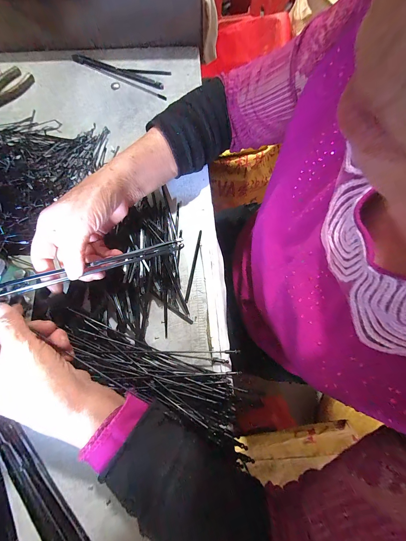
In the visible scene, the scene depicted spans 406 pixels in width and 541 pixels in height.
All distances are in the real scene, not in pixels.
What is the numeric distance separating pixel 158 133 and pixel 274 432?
51.2cm

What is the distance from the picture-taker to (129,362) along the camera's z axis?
0.234 m

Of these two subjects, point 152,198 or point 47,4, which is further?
point 47,4

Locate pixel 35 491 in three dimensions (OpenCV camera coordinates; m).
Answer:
(-0.166, 0.218, 0.214)

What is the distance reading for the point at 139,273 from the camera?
0.870ft

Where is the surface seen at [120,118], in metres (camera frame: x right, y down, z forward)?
(-0.138, -0.252, 0.361)

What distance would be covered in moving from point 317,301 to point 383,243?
0.236 ft

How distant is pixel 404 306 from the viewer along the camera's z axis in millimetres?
147

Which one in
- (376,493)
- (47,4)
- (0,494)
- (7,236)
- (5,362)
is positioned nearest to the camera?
(376,493)

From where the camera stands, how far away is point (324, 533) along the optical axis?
0.145m

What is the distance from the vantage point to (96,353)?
0.762 feet

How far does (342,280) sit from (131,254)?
0.198 metres

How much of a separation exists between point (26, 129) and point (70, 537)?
1.699ft

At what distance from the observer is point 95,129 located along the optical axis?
350mm

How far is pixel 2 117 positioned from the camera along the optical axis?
348mm

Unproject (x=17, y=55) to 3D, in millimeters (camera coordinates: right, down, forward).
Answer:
(-341, -395, 389)

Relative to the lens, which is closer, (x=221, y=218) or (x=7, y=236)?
(x=7, y=236)

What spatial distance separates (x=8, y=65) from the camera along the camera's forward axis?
376mm

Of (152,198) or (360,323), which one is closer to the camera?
(360,323)

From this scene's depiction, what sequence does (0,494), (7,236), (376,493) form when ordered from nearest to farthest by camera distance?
(376,493), (0,494), (7,236)

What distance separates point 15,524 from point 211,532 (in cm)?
19.0

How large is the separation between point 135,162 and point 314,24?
203 mm

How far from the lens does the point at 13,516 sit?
0.203m
